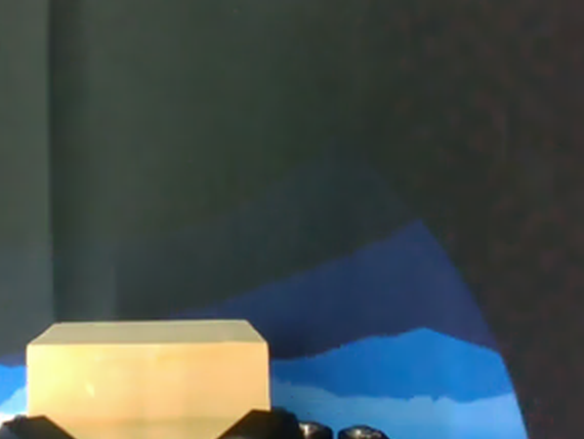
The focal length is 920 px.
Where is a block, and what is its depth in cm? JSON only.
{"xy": [144, 384], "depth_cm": 16.3}
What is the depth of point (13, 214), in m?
0.32
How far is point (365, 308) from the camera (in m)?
0.31
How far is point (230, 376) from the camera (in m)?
0.16
